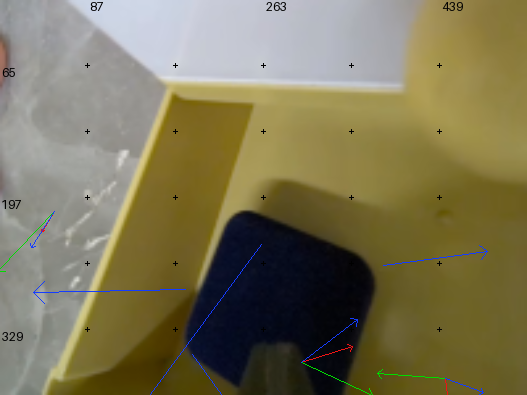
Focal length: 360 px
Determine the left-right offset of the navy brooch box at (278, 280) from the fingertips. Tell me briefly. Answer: Maybe 0.3 centimeters right.
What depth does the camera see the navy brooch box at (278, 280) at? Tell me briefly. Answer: It's 12.8 centimeters away.
